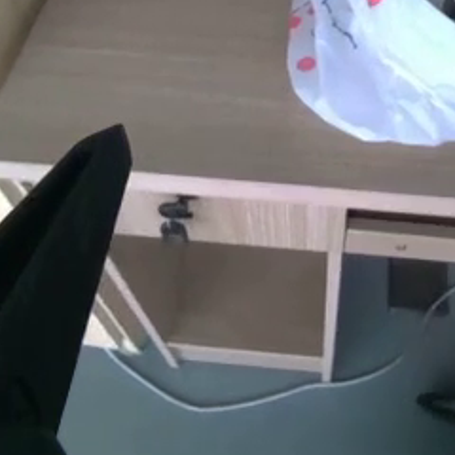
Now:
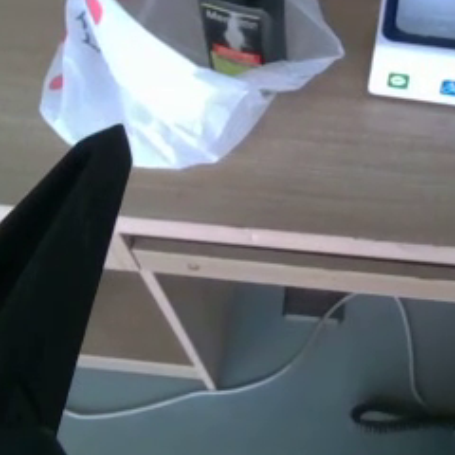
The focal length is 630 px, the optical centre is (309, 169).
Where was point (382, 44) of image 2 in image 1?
out of view
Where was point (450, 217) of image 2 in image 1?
out of view
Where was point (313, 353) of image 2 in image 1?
[422, 346]
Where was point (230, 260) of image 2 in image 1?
[443, 239]
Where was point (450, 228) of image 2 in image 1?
out of view
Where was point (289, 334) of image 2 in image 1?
[396, 328]
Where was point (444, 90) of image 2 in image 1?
out of view
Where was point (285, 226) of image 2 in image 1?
out of view
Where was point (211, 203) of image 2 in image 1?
out of view
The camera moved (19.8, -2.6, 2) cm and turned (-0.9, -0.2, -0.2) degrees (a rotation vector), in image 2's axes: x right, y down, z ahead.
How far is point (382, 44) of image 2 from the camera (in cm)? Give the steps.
Same point in image 1: out of view, so can't triangulate
Depth ≈ 50.7 cm
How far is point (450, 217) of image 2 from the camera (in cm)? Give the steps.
Same point in image 1: out of view, so can't triangulate
Depth ≈ 48.5 cm
